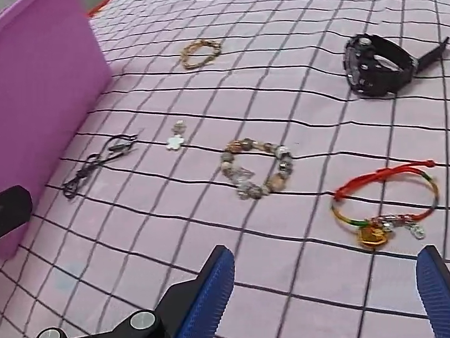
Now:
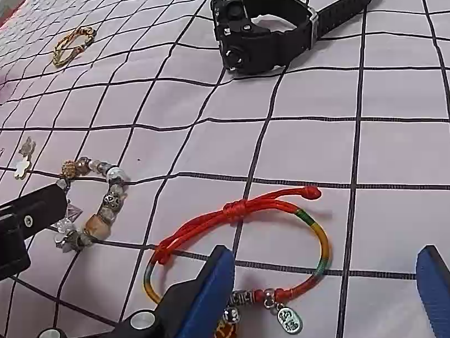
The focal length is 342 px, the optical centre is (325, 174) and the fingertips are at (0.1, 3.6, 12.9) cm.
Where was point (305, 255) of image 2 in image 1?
[424, 199]
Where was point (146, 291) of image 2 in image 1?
[336, 217]
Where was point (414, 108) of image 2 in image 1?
out of view
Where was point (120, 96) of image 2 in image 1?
[270, 99]
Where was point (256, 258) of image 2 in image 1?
[396, 200]
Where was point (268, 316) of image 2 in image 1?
[406, 230]
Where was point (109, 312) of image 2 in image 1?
[294, 233]
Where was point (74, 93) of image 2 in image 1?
[221, 91]
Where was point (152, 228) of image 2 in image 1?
[325, 183]
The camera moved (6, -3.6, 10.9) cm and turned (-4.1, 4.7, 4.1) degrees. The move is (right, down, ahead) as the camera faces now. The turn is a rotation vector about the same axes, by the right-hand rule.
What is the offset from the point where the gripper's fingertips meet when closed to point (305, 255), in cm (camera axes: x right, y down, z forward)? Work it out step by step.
Match in image 1: (424, 199)
Lens distortion: too large to triangulate
Depth by eye ≈ 13.2 cm
Right of the camera = (x - centre x) · depth / focal length = (305 - 325) · 13.2 / 342 = -0.8 cm
Down from the camera = (y - centre y) · depth / focal length = (255 - 174) · 13.2 / 342 = 3.1 cm
From the fingertips = (right, down, depth) - fingertips = (-0.8, 3.1, 13.2) - (0.1, 3.6, 12.9) = (-0.9, -0.5, 0.3) cm
Would closing now pinch that exact spot? yes
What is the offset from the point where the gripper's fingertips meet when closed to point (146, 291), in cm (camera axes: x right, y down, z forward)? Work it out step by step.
Match in image 1: (336, 217)
Lens distortion: too large to triangulate
Depth by eye ≈ 12.1 cm
Right of the camera ≈ -7.4 cm
Down from the camera ≈ 4.8 cm
From the fingertips = (right, down, depth) - fingertips = (-7.4, 4.8, 12.1) - (0.1, 3.6, 12.9) = (-7.5, 1.2, -0.8) cm
Would closing now pinch that exact spot? no
